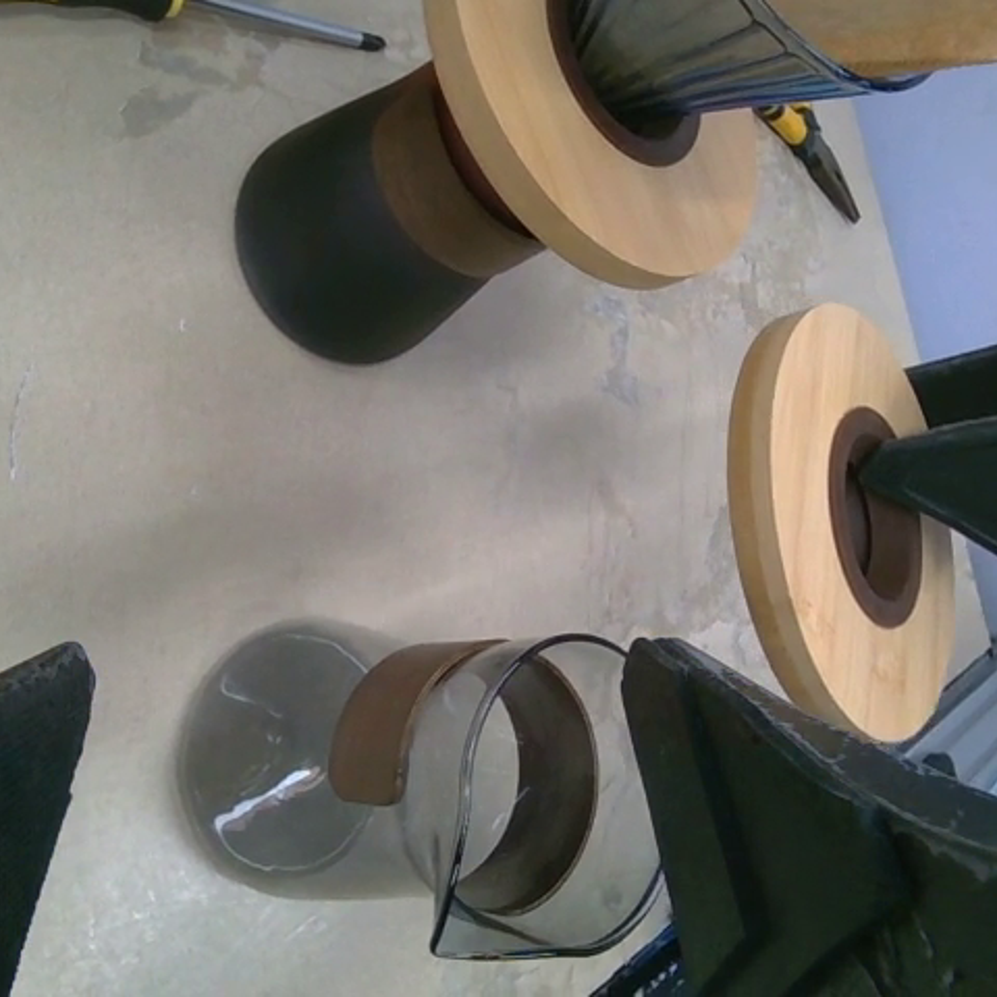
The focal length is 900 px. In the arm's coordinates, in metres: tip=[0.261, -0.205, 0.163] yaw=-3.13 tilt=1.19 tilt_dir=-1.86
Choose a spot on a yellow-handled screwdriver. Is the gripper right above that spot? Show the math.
Yellow-handled screwdriver: at (360, 42)
Where the gripper would land: (91, 686)
Offset right in the picture ≈ 0.080 m
Offset up in the picture ≈ 0.261 m
Picture right, in the arm's axes = (cos(yaw), sin(yaw)) = (cos(-3.13), sin(-3.13)) = (-1.000, -0.012)
Picture up, in the arm's axes = (-sin(yaw), cos(yaw)) = (0.012, -1.000)
Move = offset right * picture right + offset up * picture up = 0.080 * (-1.000, -0.012) + 0.261 * (0.012, -1.000) = (-0.077, -0.262) m
New position = tip + move = (0.261, -0.205) + (-0.077, -0.262) = (0.184, -0.467) m
Distance to move = sqrt((-0.077)^2 + (-0.262)^2) = 0.273 m
Lined up (within 0.02 m)? 0.273 >= 0.02, so no
